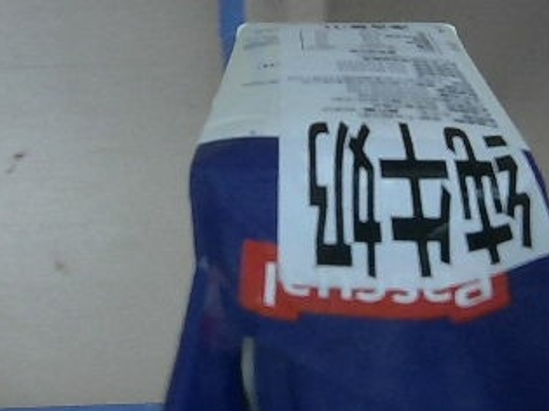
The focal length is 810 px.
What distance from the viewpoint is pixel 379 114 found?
17.5 centimetres

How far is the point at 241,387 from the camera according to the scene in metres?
0.125

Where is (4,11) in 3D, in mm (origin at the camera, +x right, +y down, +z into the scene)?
(-106, -76, 324)

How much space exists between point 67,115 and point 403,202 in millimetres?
221

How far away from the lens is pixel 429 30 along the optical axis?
0.817 feet

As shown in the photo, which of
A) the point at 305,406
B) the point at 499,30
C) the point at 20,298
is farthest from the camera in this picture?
the point at 20,298

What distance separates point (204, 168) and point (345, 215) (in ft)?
0.100

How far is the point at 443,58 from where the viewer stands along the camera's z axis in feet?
0.726

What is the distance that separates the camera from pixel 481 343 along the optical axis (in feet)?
0.421

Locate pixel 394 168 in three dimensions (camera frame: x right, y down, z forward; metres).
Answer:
(0.023, -0.007, 0.157)

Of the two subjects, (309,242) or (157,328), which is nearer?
(309,242)

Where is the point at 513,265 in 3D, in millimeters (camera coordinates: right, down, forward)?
(41, 10, 139)

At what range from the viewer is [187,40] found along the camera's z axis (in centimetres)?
32.6

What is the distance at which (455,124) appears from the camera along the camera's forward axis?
17.2 cm

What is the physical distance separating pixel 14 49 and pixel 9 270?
9.9cm

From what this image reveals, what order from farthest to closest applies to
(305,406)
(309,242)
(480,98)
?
1. (480,98)
2. (309,242)
3. (305,406)

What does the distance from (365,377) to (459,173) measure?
5.1 centimetres

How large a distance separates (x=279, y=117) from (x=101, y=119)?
0.592 feet

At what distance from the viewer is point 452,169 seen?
0.156m

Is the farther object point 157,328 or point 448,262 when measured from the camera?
point 157,328

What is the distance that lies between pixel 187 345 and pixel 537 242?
6.4 centimetres

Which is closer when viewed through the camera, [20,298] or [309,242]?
[309,242]

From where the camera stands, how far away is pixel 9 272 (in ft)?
1.199
